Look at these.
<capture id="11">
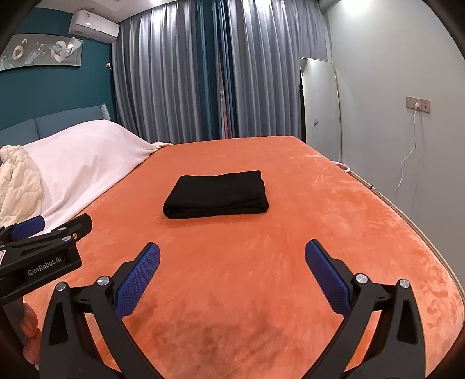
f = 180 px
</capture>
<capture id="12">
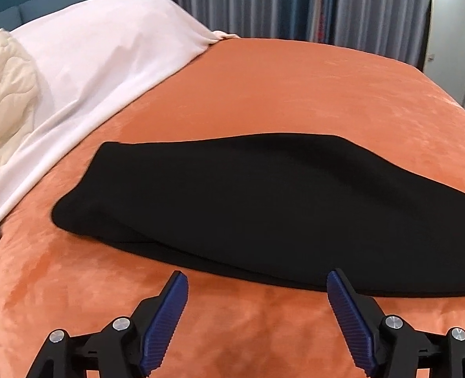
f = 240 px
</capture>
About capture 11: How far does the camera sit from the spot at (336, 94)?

Its depth is about 5.6 feet.

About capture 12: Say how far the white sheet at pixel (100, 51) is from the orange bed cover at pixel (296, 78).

I'd say 1.9 feet.

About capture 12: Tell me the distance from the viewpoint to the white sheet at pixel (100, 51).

1.8 feet from the camera.

